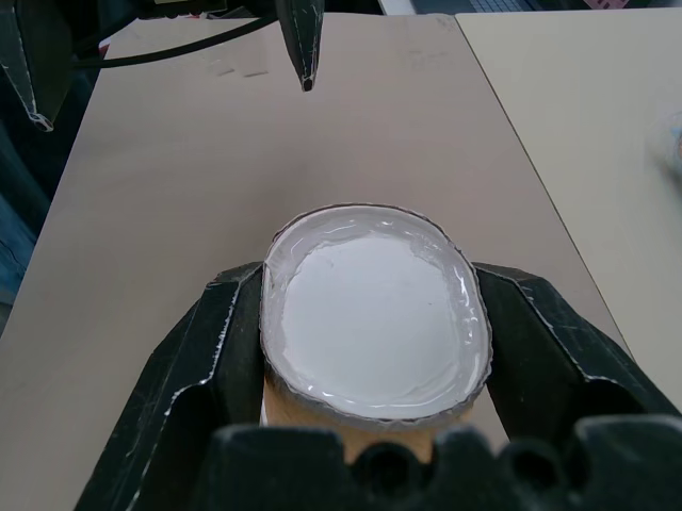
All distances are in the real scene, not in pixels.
Query: I'm wondering how far the spot at pixel x=356, y=316 is from the spot at pixel x=363, y=300.
Result: 0.4 centimetres
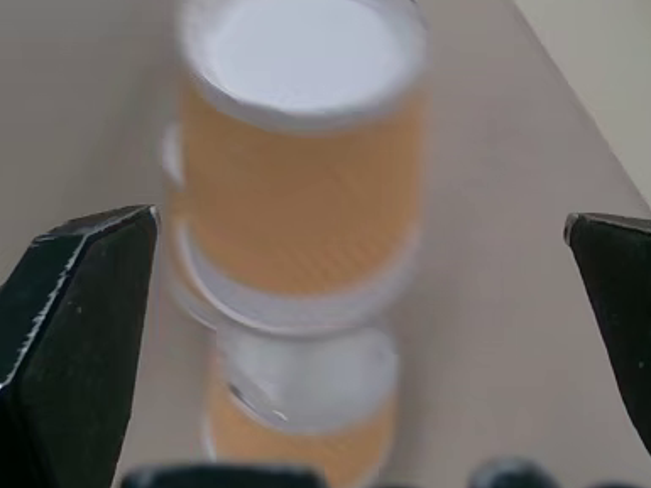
Query: I'm wondering how far the spot at pixel x=132, y=314 is from the spot at pixel x=249, y=63.
(a) 3.1 centimetres
(b) 6.5 centimetres
Result: b
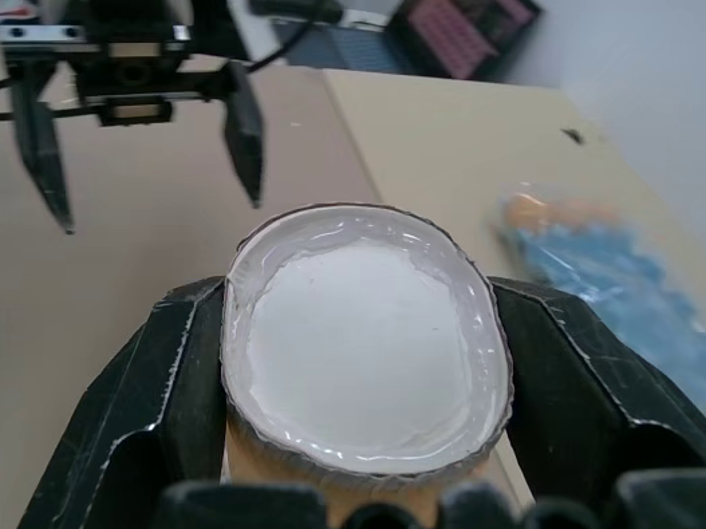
Query: I'm wondering how far the spot at pixel x=397, y=237 is from the spot at pixel x=393, y=273.
Result: 0.9 centimetres
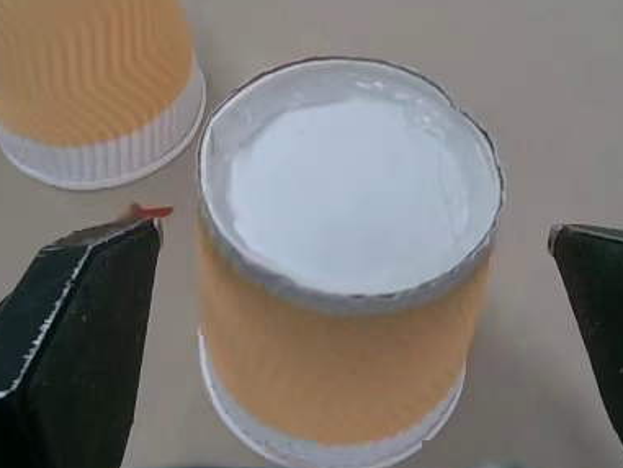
Query: I'm wondering how far the spot at pixel x=409, y=139 is from the spot at pixel x=448, y=143.
Result: 0.8 centimetres
